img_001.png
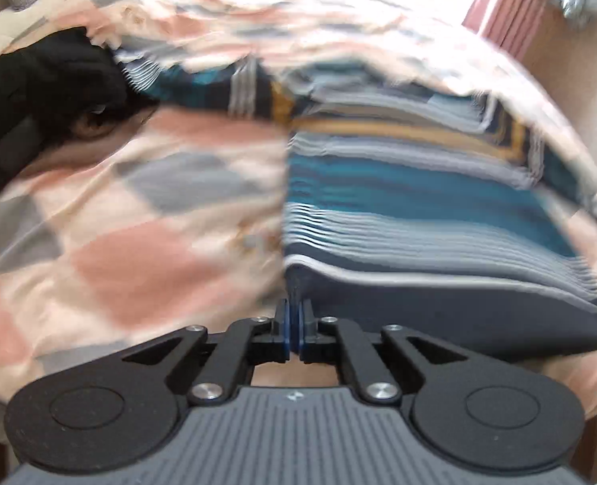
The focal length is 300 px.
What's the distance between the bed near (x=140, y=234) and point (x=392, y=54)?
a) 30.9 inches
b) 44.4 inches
a
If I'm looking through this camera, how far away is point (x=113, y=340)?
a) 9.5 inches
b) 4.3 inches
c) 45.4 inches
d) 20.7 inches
a
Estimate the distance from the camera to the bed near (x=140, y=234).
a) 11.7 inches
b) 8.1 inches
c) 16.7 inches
a
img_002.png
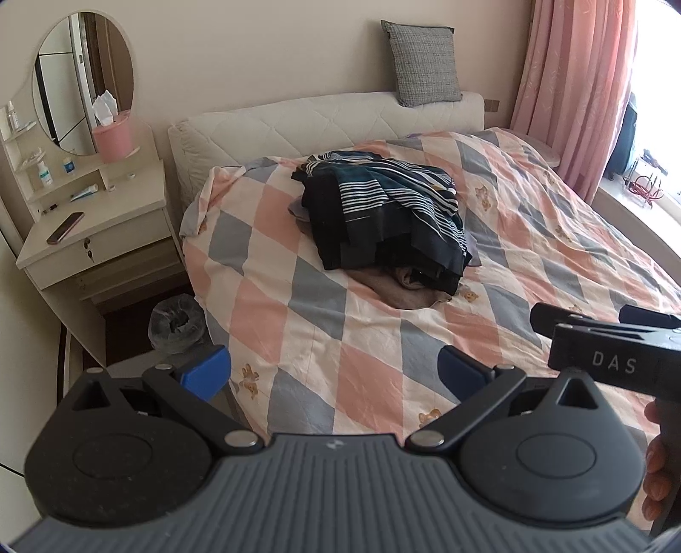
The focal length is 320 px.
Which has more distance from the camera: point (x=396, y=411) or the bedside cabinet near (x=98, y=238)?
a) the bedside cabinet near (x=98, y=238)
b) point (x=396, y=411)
a
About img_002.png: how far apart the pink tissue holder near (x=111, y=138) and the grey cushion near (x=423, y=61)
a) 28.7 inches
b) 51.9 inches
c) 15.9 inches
b
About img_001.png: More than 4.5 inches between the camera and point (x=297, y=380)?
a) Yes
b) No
a
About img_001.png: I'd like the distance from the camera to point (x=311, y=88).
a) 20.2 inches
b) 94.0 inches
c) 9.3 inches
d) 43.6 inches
a
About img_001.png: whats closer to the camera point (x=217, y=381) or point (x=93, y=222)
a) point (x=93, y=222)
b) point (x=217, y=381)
b
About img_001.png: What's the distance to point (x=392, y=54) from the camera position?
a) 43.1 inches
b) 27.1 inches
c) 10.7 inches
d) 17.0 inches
b
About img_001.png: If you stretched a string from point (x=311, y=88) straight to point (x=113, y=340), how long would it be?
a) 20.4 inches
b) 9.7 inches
a
